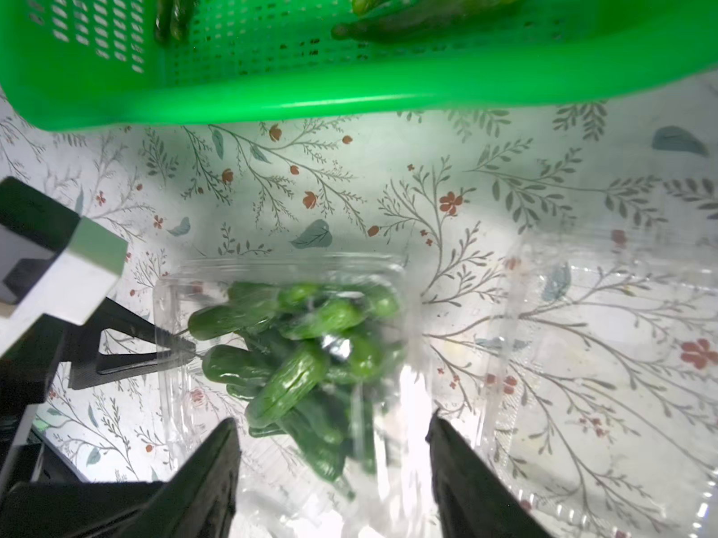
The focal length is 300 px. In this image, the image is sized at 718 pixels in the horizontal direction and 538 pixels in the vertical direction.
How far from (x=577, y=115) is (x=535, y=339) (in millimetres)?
117

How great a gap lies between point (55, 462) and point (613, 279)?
0.564 meters

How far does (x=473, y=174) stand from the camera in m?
0.188

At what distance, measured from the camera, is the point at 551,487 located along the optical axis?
190 millimetres

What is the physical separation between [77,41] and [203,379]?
25.2cm

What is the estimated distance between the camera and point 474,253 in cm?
19.1

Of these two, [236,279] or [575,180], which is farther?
[236,279]

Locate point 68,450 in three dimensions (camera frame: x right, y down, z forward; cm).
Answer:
(-34.4, 20.0, 33.5)

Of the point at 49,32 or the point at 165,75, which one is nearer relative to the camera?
the point at 49,32

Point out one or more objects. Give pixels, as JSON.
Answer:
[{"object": "clear container", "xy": [172, 298]}]

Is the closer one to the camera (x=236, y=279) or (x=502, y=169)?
(x=502, y=169)

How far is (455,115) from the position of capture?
188mm

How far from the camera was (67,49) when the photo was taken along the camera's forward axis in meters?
0.183

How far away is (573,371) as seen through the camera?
182 millimetres

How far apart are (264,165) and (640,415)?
0.898 ft

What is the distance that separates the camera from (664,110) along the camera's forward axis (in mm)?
161

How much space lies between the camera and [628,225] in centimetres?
16.9

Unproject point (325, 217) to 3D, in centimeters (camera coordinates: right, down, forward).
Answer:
(-2.6, -3.5, 21.8)
